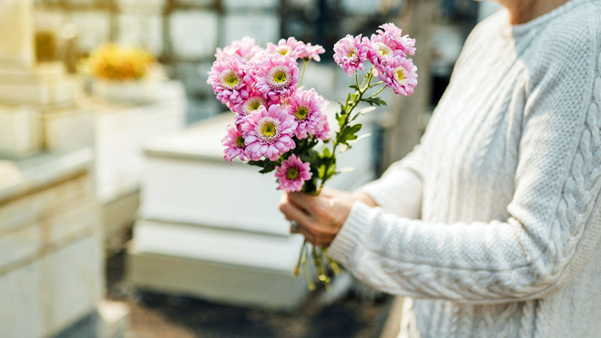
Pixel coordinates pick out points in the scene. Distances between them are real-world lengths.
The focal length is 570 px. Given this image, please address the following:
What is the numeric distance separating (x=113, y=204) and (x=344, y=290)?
8.06 feet

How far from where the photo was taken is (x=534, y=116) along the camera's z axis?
1060 millimetres

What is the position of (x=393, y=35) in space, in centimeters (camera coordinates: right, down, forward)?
(16, -23, 100)

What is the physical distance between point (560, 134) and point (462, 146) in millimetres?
223

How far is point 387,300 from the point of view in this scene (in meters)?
4.61

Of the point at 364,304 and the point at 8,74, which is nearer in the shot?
the point at 8,74

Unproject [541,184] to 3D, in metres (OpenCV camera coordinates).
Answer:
(0.43, 0.03, 1.03)

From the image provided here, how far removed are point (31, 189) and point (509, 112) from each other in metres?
2.05

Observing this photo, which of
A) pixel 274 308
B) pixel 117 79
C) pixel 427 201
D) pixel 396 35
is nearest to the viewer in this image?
pixel 396 35

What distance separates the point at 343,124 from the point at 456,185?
11.4 inches

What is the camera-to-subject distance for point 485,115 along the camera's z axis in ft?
3.84

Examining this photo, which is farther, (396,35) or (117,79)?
(117,79)

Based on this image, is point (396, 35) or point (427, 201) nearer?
point (396, 35)

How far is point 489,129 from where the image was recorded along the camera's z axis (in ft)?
3.76

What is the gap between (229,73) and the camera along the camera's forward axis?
1002mm

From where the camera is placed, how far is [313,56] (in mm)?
1121

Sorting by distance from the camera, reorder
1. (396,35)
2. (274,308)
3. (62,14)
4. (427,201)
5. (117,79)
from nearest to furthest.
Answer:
(396,35) → (427,201) → (274,308) → (117,79) → (62,14)

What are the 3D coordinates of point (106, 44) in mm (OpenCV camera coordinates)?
(-2667, -1719, 7840)

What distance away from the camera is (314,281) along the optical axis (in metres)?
4.76

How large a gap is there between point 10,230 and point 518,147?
6.76 feet

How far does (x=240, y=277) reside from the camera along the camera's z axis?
4.13 m

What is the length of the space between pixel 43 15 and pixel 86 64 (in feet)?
6.33

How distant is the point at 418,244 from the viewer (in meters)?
1.14
